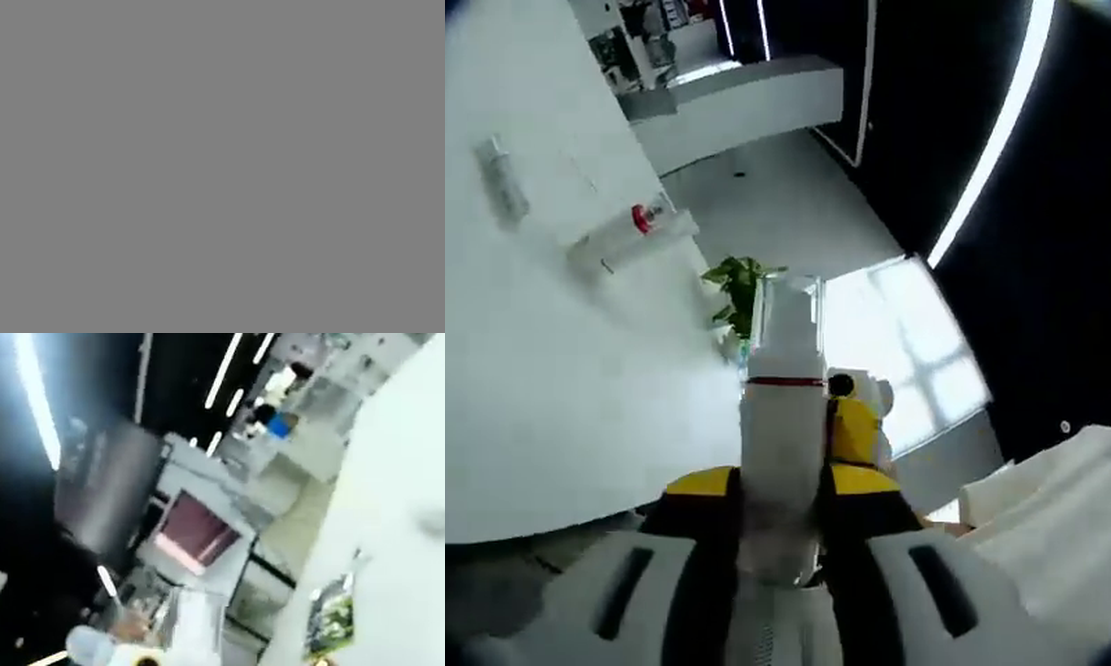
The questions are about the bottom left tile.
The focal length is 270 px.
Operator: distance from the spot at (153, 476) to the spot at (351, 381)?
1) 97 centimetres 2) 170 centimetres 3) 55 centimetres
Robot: 2) 170 centimetres
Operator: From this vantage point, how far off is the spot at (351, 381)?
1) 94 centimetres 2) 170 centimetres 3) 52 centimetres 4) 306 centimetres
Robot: 2) 170 centimetres
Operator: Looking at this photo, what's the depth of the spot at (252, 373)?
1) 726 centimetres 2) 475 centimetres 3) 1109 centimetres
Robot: 2) 475 centimetres
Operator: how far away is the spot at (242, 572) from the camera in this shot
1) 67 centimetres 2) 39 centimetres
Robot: 1) 67 centimetres
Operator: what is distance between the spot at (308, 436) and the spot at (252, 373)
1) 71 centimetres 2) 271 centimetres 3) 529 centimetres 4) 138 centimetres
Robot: 2) 271 centimetres
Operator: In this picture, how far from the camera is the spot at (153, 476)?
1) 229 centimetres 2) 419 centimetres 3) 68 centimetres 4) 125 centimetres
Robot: 3) 68 centimetres
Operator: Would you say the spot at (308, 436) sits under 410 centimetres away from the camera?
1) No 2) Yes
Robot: 2) Yes
